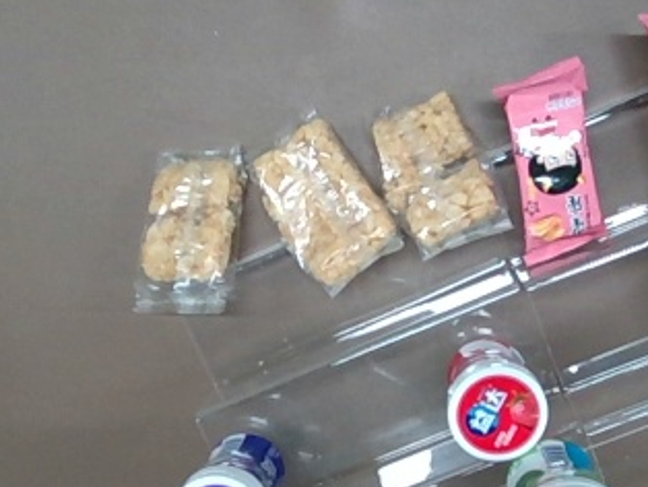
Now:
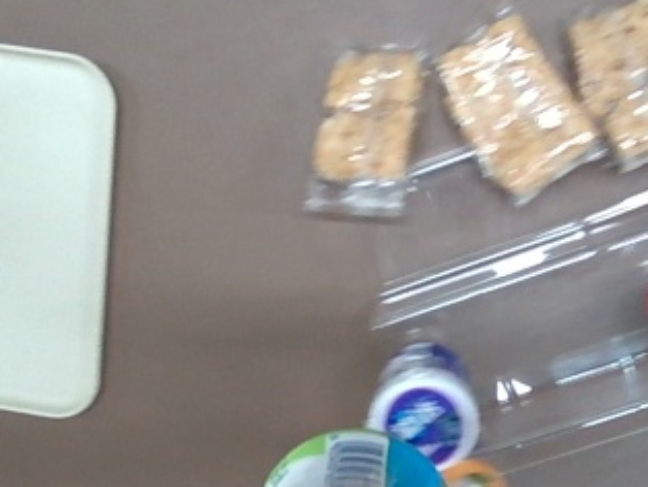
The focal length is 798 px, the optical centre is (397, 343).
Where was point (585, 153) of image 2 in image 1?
[386, 246]
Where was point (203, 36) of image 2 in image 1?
[38, 152]
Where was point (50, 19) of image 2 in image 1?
out of view
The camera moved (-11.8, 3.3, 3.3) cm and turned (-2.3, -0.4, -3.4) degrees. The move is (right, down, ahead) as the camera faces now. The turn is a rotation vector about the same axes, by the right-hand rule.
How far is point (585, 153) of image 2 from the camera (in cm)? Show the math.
In image 1: (386, 246)
Lens distortion: small
With the camera's turn undone = (386, 246) rotated by (2.3, 0.4, 3.4) degrees = (398, 213)
Shift in x = 398 − 585 = -187 px
Pixels from centre = 398 − 397 = 1 px
Depth = (focal length × move right − pixels from centre × move ahead) ÷ shift = (798 × (-11.8) − 1 × 3.3) ÷ (-187) = (-9416.4 − 3.3) ÷ (-187) = -9419.7 ÷ (-187) = 50.4 cm
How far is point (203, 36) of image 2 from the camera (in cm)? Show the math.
In image 1: (38, 152)
Lens distortion: small
With the camera's turn undone = (38, 152) rotated by (2.3, 0.4, 3.4) degrees = (54, 97)
Shift in x = 54 − 203 = -149 px
Pixels from centre = 54 − 397 = -343 px
Depth = (focal length × move right − pixels from centre × move ahead) ÷ shift = (798 × (-11.8) − (-343) × 3.3) ÷ (-149) = (-9416.4 − (-1131.9)) ÷ (-149) = -8284.5 ÷ (-149) = 55.6 cm
